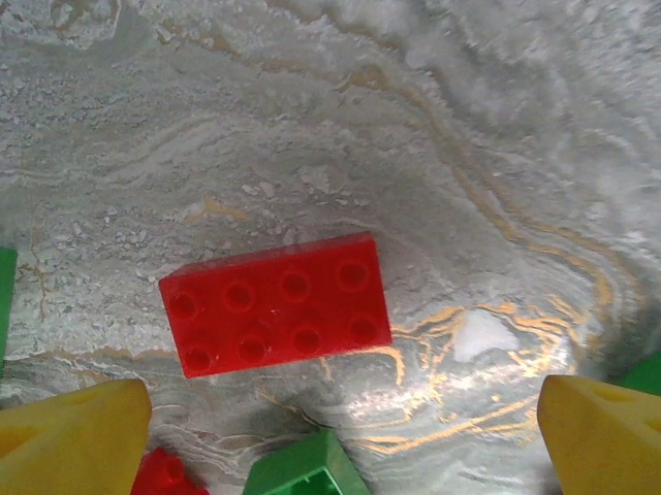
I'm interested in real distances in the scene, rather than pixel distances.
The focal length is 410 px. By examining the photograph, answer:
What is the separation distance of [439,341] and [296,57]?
10.2cm

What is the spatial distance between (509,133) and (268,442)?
0.13 meters

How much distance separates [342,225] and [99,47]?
0.09 meters

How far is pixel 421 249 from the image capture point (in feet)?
0.43

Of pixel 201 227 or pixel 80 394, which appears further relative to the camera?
pixel 201 227

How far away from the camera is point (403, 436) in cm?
14.4

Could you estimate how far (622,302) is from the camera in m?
0.13

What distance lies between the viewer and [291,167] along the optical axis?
0.418ft

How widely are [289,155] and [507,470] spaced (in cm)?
13.6

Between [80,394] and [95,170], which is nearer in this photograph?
[80,394]

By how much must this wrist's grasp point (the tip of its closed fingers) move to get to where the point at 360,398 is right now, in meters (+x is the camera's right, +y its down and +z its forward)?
(0.008, 0.018, 0.049)

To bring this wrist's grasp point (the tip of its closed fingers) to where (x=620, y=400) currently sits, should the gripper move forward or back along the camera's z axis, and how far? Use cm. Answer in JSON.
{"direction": "back", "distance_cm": 1.8}

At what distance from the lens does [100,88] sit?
0.409ft

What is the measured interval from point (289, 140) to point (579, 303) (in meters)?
0.11

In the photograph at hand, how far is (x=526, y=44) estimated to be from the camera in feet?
0.39

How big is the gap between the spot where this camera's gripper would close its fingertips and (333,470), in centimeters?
4.5

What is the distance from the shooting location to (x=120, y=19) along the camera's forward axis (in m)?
0.12

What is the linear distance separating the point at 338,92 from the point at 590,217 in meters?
0.09

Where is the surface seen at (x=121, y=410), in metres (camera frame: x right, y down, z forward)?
(-0.044, 0.034, 0.083)

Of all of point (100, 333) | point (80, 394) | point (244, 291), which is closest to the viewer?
point (80, 394)

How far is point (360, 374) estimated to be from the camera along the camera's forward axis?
0.14 m

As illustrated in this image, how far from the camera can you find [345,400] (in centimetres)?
14.2

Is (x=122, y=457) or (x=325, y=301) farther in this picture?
(x=325, y=301)

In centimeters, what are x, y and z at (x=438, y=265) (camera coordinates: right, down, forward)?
(3.3, 0.6, 13.2)

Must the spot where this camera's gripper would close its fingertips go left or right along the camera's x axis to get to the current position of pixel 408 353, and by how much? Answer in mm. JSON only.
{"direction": "right", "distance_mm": 24}

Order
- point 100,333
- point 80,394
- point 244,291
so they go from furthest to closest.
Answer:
point 100,333 → point 244,291 → point 80,394

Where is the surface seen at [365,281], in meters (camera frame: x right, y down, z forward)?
(0.008, 0.009, 0.110)
